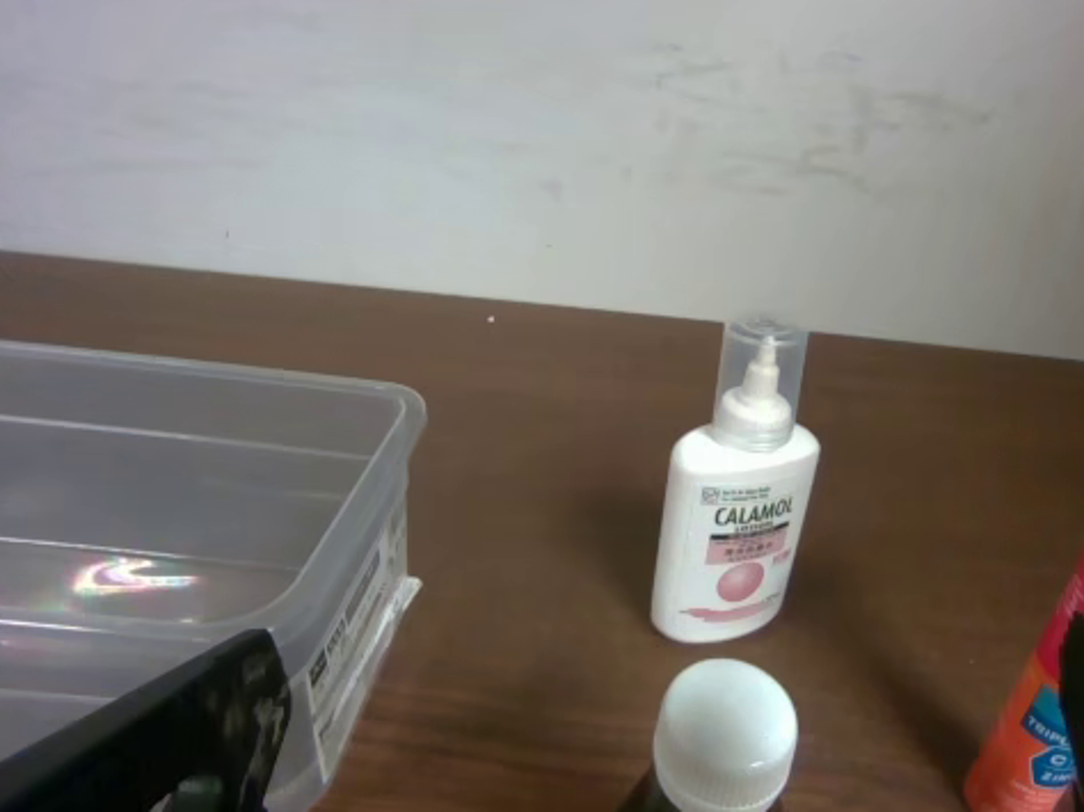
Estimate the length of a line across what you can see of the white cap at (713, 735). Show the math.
Physical size: about 3.0 cm
Opposite edges: (655, 735), (796, 735)
Size in pixels = 796 - 655 = 141 px
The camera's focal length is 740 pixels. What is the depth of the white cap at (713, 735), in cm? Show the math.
Distance from the camera = focal length * physical size / size in pixels = 740 * 3.0 / 141 = 15.7 cm
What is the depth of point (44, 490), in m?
0.318
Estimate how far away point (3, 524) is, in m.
0.329
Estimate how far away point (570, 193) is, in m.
0.582
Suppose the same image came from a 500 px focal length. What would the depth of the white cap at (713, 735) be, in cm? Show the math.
Distance from the camera = focal length * physical size / size in pixels = 500 * 3.0 / 141 = 10.6 cm
